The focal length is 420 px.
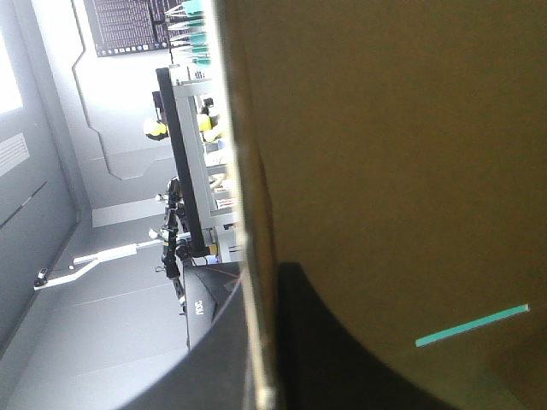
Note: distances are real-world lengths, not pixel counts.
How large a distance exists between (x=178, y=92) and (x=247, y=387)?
4.499ft

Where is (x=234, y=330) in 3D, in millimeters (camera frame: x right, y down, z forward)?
(-7, 28, 82)

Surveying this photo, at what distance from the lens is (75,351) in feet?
8.698

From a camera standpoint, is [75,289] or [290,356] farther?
[75,289]

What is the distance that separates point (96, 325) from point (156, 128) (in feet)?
4.539

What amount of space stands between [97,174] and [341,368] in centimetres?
402.3

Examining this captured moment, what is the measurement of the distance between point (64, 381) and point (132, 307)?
63.2cm

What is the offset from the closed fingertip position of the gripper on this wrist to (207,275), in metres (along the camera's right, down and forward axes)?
(-0.192, 0.247, 1.164)

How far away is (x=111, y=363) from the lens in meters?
2.546

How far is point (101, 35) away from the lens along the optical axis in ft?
12.527

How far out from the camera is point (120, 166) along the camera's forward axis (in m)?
3.806

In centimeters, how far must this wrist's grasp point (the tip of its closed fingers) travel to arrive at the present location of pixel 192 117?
131.3

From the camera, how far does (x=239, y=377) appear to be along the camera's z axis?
0.066 m

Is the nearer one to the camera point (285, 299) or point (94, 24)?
point (285, 299)

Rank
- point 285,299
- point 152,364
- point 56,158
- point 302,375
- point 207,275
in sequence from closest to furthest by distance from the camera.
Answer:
point 302,375
point 285,299
point 207,275
point 152,364
point 56,158

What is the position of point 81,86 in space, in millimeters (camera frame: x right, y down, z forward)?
(-1642, -851, 3716)

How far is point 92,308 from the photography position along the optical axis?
3012mm

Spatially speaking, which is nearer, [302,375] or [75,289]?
[302,375]

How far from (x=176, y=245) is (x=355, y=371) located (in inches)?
60.59

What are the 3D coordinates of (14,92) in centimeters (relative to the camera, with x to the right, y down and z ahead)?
(-194.2, -69.5, 324.3)

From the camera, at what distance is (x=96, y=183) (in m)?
3.785

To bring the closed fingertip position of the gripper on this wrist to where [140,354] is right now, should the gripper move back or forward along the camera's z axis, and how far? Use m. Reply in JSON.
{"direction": "forward", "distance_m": 2.475}

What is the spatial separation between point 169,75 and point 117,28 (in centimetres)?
291.9

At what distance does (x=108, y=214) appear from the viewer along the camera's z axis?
3.765 m

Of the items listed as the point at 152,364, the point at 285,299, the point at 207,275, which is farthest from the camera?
the point at 152,364

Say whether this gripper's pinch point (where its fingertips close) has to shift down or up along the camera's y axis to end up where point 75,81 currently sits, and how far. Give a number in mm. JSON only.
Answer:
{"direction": "up", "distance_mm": 924}

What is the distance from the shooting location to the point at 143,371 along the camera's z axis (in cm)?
247.8
